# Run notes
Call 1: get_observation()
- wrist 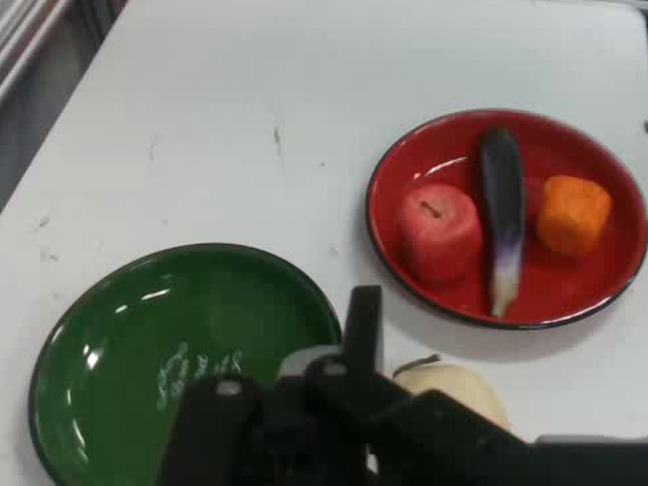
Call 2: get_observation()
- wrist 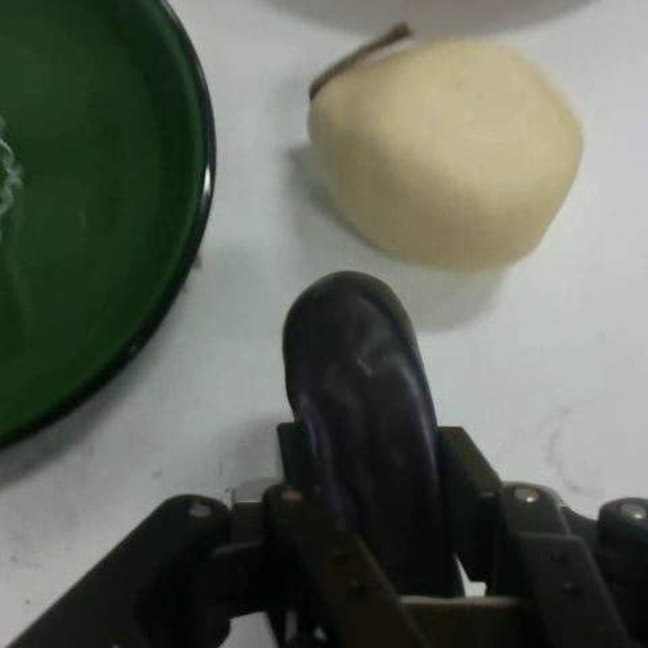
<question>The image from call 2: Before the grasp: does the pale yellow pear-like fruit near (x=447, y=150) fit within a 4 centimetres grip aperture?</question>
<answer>no</answer>
